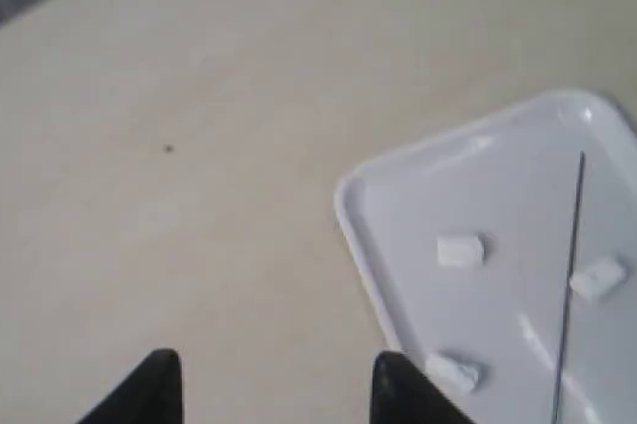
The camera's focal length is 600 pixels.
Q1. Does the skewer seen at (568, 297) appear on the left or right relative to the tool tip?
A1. Right.

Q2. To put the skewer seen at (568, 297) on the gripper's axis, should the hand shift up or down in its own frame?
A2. Down.

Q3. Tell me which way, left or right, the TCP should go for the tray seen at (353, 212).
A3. Right.

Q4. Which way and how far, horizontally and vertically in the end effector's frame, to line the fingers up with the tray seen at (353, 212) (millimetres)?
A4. Right 55 mm, down 60 mm.

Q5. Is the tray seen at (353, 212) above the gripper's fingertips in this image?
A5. Yes.

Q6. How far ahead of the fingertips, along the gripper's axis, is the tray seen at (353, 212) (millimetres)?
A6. 292 mm.

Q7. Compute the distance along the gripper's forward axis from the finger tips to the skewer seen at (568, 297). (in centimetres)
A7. 22.9 cm.

